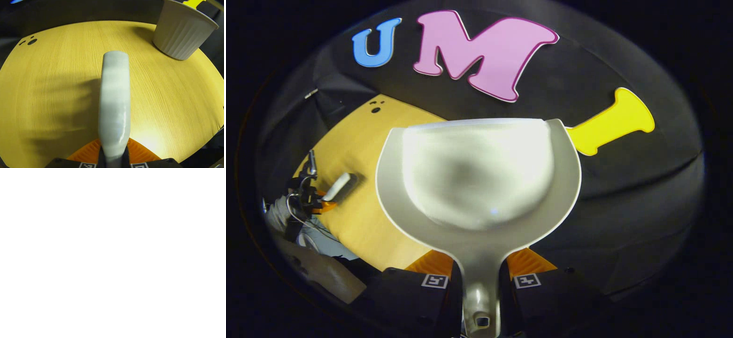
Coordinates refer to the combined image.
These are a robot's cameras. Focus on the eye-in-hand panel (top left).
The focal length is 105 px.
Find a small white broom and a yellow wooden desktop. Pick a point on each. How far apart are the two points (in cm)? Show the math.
Small white broom: at (114, 99), depth ≈ 10.6 cm
Yellow wooden desktop: at (45, 96), depth ≈ 19.8 cm
Offset in the image plane ≈ 15.0 cm
Depth offset = 19.8 - 10.6 = 9.2 cm
Distance = sqrt(offset in the image plane^2 + depth offset^2) = sqrt(15.0^2 + 9.2^2) = 17.6 cm
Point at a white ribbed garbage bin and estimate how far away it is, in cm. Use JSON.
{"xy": [182, 30], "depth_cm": 18.5}
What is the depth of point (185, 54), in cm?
26.0
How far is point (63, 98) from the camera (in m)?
0.200
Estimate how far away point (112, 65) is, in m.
0.122
